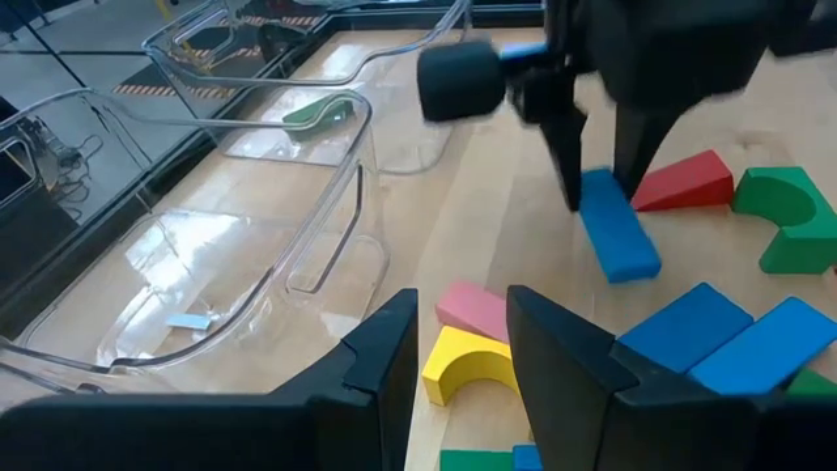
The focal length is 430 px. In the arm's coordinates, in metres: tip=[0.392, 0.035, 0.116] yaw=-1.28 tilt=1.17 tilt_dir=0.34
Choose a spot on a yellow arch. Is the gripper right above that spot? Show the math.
Yellow arch: at (466, 366)
Where the gripper would land: (473, 449)
Gap right in the image ≈ 0.000 m
Gap up in the image ≈ 0.041 m
Image right, in the arm's axes = (cos(yaw), sin(yaw)) = (cos(-1.28), sin(-1.28)) = (0.287, -0.958)
Image up, in the arm's axes = (-sin(yaw), cos(yaw)) = (0.958, 0.287)
Move = gap right * image right + gap up * image up = 0.000 * (0.287, -0.958) + 0.041 * (0.958, 0.287) = (0.039, 0.012) m
Target = tip + move = (0.392, 0.035) + (0.039, 0.012) = (0.431, 0.047) m
Length of the move = sqrt(0.039^2 + 0.012^2) = 0.041 m
Lined up (within 0.02 m)? 0.041 >= 0.02, so no
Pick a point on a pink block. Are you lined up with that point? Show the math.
Pink block: at (474, 310)
Where the gripper would land: (473, 449)
Gap right in the image ≈ 0.007 m
Gap up in the image ≈ 0.074 m
Image right, in the arm's axes = (cos(yaw), sin(yaw)) = (cos(-1.28), sin(-1.28)) = (0.287, -0.958)
Image up, in the arm's axes = (-sin(yaw), cos(yaw)) = (0.958, 0.287)
Move = gap right * image right + gap up * image up = 0.007 * (0.287, -0.958) + 0.074 * (0.958, 0.287) = (0.073, 0.015) m
Target = tip + move = (0.392, 0.035) + (0.073, 0.015) = (0.465, 0.050) m
Length of the move = sqrt(0.073^2 + 0.015^2) = 0.075 m
Lined up (within 0.02 m)? 0.075 >= 0.02, so no
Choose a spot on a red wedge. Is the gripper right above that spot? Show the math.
Red wedge: at (680, 183)
Where the gripper would land: (473, 449)
Gap right in the image ≈ 0.149 m
Gap up in the image ≈ 0.160 m
Image right, in the arm's axes = (cos(yaw), sin(yaw)) = (cos(-1.28), sin(-1.28)) = (0.287, -0.958)
Image up, in the arm's axes = (-sin(yaw), cos(yaw)) = (0.958, 0.287)
Move = gap right * image right + gap up * image up = 0.149 * (0.287, -0.958) + 0.160 * (0.958, 0.287) = (0.196, -0.097) m
Target = tip + move = (0.392, 0.035) + (0.196, -0.097) = (0.588, -0.062) m
Length of the move = sqrt(0.196^2 + (-0.097)^2) = 0.219 m
Lined up (within 0.02 m)? 0.219 >= 0.02, so no
